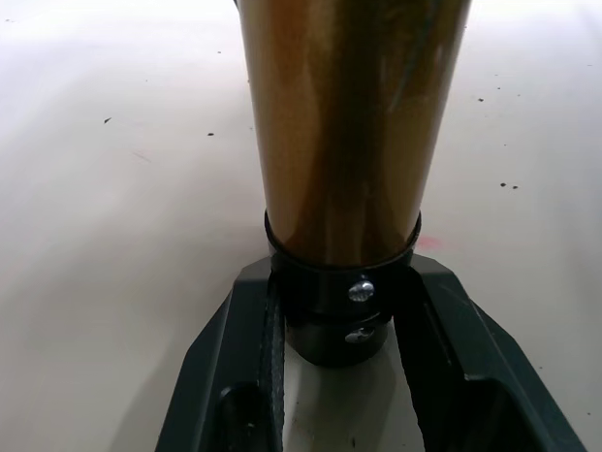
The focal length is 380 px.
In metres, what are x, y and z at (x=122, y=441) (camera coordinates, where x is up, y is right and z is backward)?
(-0.047, -0.039, -0.081)

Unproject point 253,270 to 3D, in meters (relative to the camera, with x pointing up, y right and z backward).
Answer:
(-0.009, -0.010, -0.079)

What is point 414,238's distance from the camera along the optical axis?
7.2cm

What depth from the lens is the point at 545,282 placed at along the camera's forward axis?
10.7cm

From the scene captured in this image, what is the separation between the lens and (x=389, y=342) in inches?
3.76

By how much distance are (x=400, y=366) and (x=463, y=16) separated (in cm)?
7.5

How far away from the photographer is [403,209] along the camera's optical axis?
0.211 feet

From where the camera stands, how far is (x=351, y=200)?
62 mm

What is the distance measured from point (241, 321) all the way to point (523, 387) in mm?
46

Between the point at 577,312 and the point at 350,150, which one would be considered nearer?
the point at 350,150

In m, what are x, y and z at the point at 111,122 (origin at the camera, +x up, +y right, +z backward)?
(0.045, -0.082, -0.163)

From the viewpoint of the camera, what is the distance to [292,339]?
0.091 metres

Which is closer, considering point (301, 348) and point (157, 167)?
point (301, 348)

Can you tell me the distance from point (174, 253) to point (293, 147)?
2.76 inches

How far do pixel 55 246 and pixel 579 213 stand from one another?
169 millimetres

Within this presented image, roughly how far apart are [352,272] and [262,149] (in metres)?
0.027

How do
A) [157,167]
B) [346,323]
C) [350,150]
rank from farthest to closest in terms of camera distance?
[157,167]
[346,323]
[350,150]

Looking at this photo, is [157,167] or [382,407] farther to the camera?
[157,167]

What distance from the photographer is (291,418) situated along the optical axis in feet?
0.283

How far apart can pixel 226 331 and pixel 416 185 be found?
4.0 centimetres

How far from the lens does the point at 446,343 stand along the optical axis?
6.2cm

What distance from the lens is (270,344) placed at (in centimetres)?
6.2

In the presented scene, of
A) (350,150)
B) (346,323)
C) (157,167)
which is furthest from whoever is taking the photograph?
(157,167)
